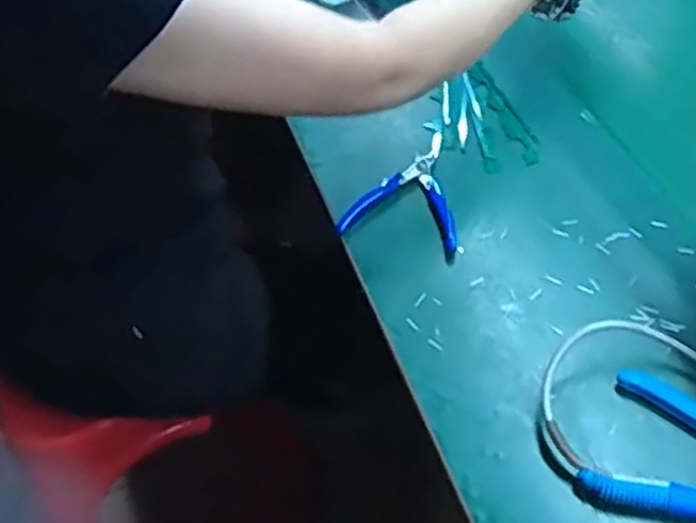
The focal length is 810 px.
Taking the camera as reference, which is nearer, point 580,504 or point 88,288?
point 580,504

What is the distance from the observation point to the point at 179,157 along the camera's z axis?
2.716 ft

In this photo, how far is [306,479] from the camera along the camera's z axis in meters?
0.989

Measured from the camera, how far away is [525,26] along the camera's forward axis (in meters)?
0.936

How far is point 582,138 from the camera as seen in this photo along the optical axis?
2.653 feet

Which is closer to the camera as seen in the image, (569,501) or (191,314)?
(569,501)

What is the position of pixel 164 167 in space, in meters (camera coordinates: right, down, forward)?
(-0.181, -0.096, 0.828)

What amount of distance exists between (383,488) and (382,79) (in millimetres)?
497

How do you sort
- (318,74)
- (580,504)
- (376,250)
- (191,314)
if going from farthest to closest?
(191,314) > (376,250) > (318,74) > (580,504)

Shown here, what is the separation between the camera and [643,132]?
0.819 m

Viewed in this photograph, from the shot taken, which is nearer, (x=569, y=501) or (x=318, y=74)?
(x=569, y=501)

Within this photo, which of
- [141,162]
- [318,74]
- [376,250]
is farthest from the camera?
[141,162]

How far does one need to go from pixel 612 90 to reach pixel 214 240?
1.528ft

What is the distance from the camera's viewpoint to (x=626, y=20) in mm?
961

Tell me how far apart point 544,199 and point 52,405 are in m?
0.562

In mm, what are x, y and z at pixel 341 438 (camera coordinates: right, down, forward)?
(-4, 199, 970)

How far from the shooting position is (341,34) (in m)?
0.650

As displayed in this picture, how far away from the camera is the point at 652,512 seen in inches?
22.37

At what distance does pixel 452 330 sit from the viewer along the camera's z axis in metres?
0.680

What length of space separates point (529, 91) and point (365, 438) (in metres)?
0.435

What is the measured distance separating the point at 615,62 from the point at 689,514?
1.770 ft

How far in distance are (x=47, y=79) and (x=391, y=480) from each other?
56.3 cm

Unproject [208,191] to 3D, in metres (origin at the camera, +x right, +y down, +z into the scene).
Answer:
(-0.143, -0.074, 0.858)
